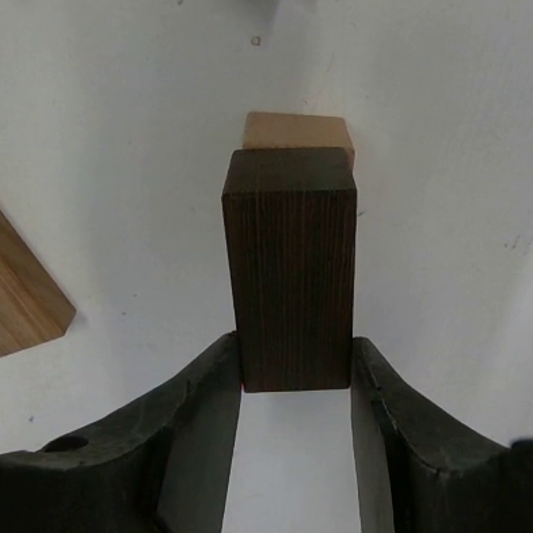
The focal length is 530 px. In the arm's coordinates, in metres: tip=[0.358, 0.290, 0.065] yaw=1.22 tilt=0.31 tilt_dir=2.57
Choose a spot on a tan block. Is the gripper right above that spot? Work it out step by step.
Tan block: at (297, 132)
Going straight down, the gripper lands at: (295, 346)
Gap right in the image ≈ 0.003 m
Gap up in the image ≈ 0.050 m
Image right, in the arm's axes = (cos(yaw), sin(yaw)) = (cos(1.22), sin(1.22)) = (0.344, 0.939)
Image up, in the arm's axes = (-sin(yaw), cos(yaw)) = (-0.939, 0.344)
Move = gap right × image right + gap up × image up = 0.003 × (0.344, 0.939) + 0.050 × (-0.939, 0.344) = (-0.046, 0.020) m
New position = tip + move = (0.358, 0.290) + (-0.046, 0.020) = (0.312, 0.310) m
Distance to move = √((-0.046)² + 0.020²) = 0.050 m
Lined up (within 0.02 m)? 0.050 ≥ 0.02, so no
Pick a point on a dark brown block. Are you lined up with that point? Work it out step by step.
Dark brown block: at (290, 270)
Going straight down, the gripper lands at: (295, 346)
Gap right in the image ≈ 0.000 m
Gap up in the image ≈ 0.030 m
Image right, in the arm's axes = (cos(yaw), sin(yaw)) = (cos(1.22), sin(1.22)) = (0.344, 0.939)
Image up, in the arm's axes = (-sin(yaw), cos(yaw)) = (-0.939, 0.344)
Move = gap right × image right + gap up × image up = 0.000 × (0.344, 0.939) + 0.030 × (-0.939, 0.344) = (-0.028, 0.010) m
New position = tip + move = (0.358, 0.290) + (-0.028, 0.010) = (0.330, 0.300) m
Distance to move = √((-0.028)² + 0.010²) = 0.030 m
Lined up (within 0.02 m)? 0.030 ≥ 0.02, so no
